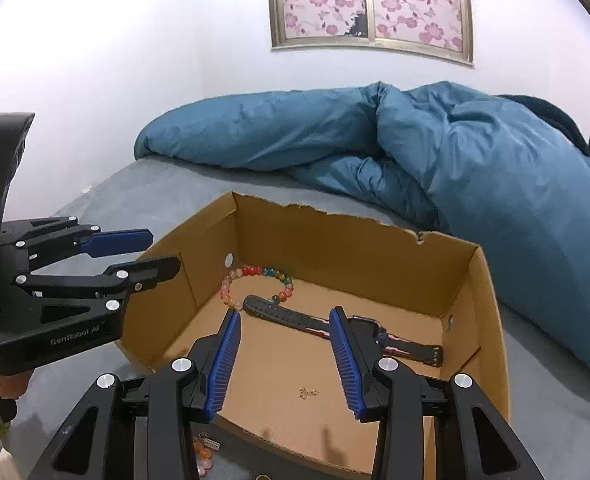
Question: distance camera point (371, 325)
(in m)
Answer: 0.256 meters

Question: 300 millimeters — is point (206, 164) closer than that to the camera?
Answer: No

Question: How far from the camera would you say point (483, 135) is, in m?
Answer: 0.246 meters

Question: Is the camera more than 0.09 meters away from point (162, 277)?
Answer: Yes

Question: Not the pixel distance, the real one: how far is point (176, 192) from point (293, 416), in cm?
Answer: 54.1 centimeters

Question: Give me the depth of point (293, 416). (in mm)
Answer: 191 millimeters

